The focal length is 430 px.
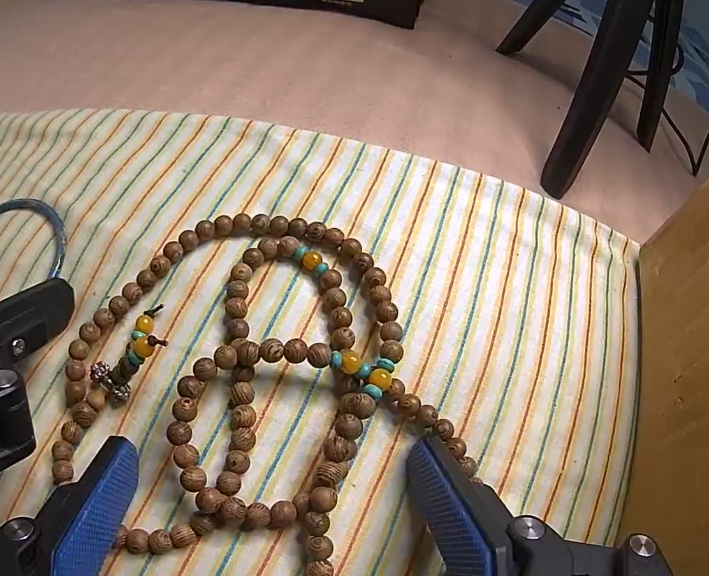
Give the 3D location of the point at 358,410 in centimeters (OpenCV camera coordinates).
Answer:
(0.2, 3.2, 11.1)

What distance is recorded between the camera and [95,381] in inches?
4.15

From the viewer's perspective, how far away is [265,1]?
0.784 feet

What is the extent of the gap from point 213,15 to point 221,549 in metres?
0.286

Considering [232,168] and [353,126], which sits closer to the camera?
[232,168]

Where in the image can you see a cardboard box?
(695,352)

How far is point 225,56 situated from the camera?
0.659ft

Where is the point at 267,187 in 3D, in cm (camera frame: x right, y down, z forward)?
(-3.1, -3.7, 15.1)

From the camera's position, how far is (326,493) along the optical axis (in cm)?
9.8

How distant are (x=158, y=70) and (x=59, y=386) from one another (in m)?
0.171

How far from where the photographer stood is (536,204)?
0.535 ft

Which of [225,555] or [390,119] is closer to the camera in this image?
[225,555]

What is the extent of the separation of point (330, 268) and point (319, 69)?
0.405ft

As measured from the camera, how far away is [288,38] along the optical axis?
0.706 feet

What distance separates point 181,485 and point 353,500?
4.5 centimetres

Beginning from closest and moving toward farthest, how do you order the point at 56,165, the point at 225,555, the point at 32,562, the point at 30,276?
the point at 32,562 < the point at 225,555 < the point at 30,276 < the point at 56,165

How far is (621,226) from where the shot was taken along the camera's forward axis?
0.180 meters

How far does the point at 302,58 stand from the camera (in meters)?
0.205
